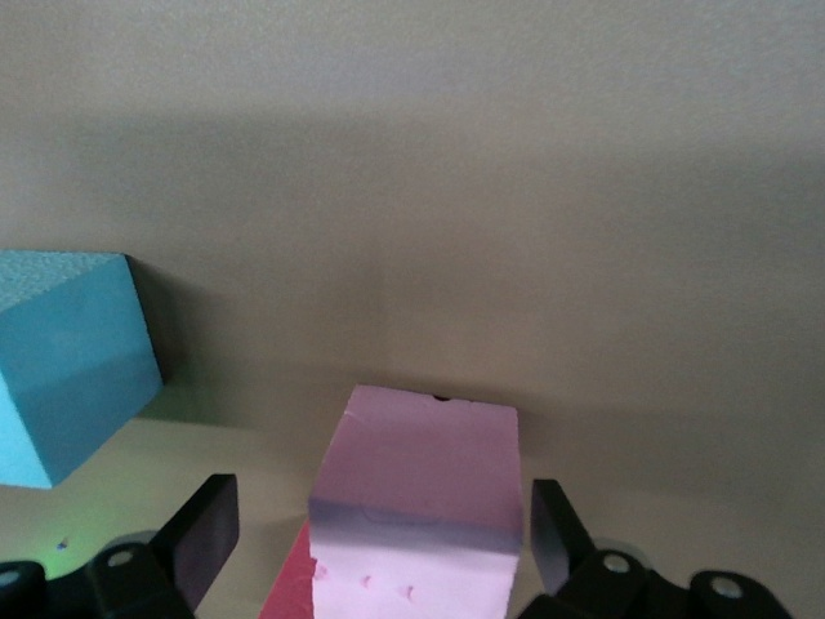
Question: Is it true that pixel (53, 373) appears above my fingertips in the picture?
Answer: yes

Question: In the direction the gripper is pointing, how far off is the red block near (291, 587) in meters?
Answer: 0.027

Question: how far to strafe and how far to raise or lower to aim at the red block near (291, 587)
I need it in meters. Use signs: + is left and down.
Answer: [0.039, 0.048]

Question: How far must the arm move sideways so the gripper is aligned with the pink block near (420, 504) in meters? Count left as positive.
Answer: -0.012

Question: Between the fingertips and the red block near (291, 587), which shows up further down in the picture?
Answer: the red block near (291, 587)

